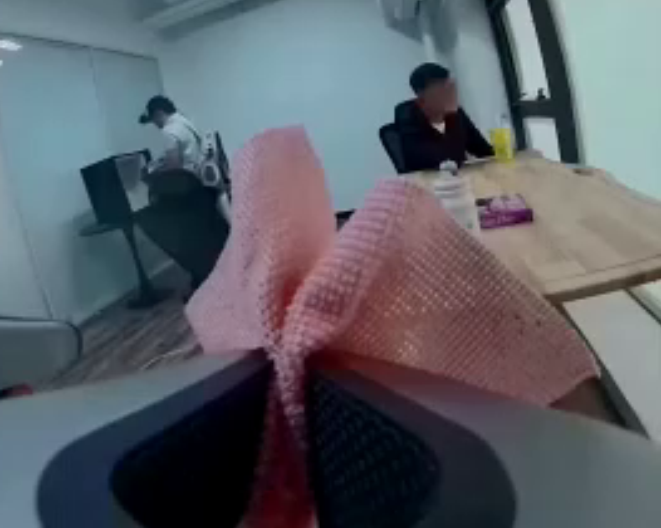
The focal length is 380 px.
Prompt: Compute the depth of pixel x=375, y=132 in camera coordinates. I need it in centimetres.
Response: 376.0

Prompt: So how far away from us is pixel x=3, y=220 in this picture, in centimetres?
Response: 208.5

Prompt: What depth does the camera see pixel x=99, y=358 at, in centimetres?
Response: 218.0

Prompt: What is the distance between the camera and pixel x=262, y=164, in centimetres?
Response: 12.2

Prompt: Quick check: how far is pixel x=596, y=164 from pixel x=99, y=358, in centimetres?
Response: 298.4

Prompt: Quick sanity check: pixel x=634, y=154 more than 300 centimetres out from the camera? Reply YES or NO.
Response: NO

